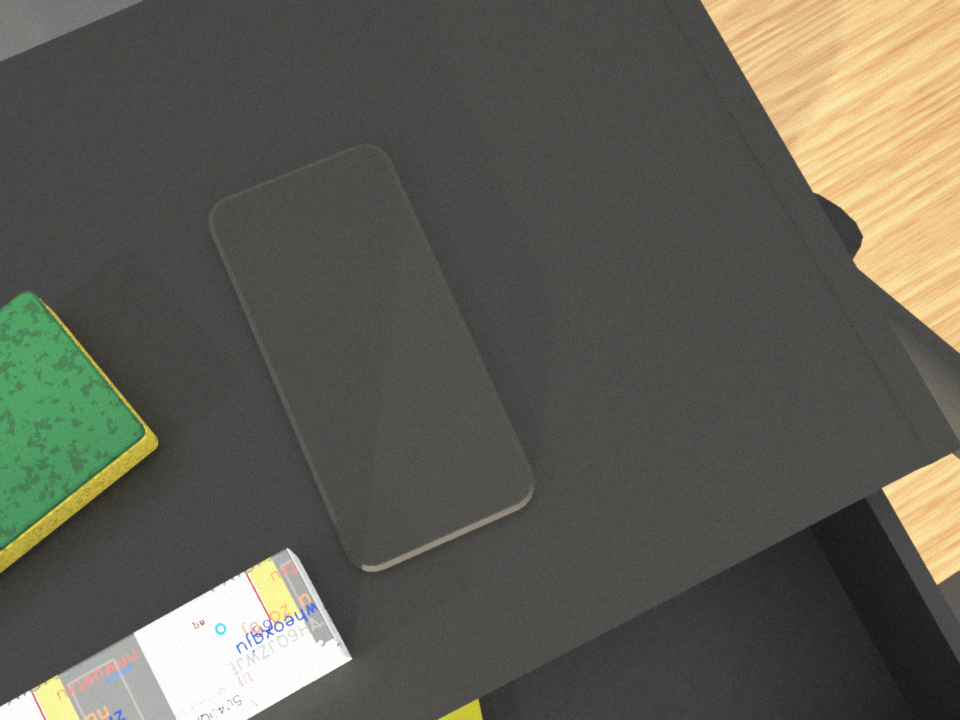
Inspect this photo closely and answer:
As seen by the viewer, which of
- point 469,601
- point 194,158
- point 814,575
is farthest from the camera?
point 814,575

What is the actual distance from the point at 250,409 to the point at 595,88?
0.19 meters

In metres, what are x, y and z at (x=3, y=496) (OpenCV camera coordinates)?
(-0.168, 0.048, 0.470)

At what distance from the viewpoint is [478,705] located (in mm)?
594

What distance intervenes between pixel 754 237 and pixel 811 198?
29 mm

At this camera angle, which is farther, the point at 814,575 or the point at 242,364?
the point at 814,575

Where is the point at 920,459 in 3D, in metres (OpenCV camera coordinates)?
(0.170, 0.038, 0.515)

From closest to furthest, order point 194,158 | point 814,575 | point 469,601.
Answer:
point 469,601 < point 194,158 < point 814,575

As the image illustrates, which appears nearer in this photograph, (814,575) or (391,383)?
(391,383)

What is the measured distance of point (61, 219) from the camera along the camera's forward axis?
525 millimetres

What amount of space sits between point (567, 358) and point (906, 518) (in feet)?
2.47

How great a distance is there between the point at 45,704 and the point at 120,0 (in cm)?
164.7

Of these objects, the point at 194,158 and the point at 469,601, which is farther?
the point at 194,158

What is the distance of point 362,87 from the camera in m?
0.54

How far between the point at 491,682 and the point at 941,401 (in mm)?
360

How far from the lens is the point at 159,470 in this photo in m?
0.50

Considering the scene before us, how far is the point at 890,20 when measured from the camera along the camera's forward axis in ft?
4.23

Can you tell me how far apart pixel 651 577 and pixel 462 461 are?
0.08 metres

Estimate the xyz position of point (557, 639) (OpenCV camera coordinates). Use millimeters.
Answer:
(29, 104, 495)

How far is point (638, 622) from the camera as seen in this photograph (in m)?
0.62

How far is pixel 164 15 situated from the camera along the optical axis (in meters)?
0.55

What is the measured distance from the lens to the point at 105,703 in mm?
446

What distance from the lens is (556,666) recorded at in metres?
0.61
